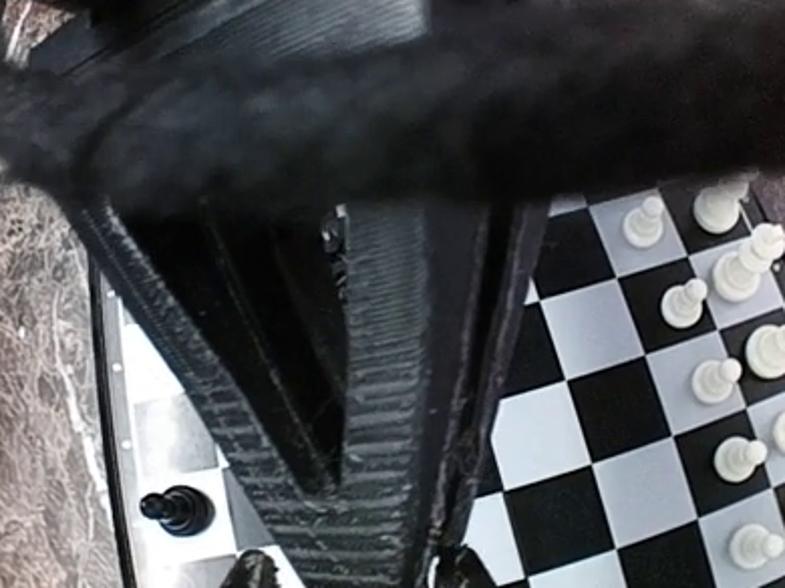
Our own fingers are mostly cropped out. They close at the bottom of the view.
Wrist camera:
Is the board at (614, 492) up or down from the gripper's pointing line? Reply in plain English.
In the gripper's frame, the vertical direction toward the board at (614, 492) is down.
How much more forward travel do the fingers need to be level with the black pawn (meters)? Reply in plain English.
The black pawn lies ahead of the gripper tips, along the gripper axis, by 0.091 m.
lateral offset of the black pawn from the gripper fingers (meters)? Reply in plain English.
The lateral move that lines the hand up with the black pawn is 0.061 m to the left.
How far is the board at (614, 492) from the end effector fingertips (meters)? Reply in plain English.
From the fingertips, the distance to the board comes to 0.155 m.
